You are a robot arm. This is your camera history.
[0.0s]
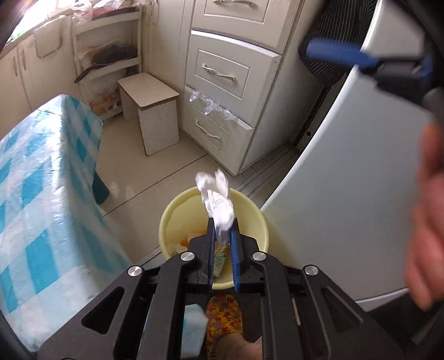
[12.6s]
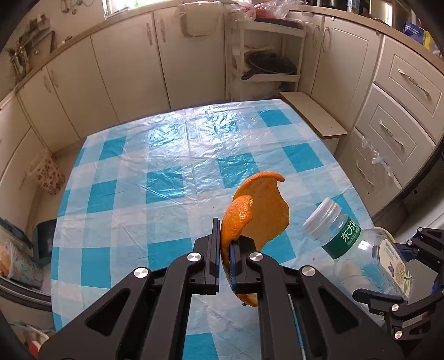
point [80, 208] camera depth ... 21 cm
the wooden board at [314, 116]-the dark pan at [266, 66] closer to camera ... The wooden board
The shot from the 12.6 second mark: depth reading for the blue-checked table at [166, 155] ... 27 cm
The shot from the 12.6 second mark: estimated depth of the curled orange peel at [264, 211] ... 12 cm
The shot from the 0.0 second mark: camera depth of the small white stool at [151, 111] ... 57 cm
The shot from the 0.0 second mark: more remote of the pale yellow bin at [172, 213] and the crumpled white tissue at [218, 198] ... The pale yellow bin
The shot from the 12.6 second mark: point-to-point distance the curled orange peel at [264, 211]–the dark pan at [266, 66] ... 91 cm
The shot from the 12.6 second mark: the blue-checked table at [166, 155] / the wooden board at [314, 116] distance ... 65 cm
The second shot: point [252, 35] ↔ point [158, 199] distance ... 100 cm
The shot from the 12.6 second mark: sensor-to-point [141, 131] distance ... 31 cm
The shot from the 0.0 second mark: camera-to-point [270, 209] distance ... 35 cm
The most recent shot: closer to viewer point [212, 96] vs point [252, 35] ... Point [252, 35]
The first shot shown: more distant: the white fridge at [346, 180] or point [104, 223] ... Point [104, 223]
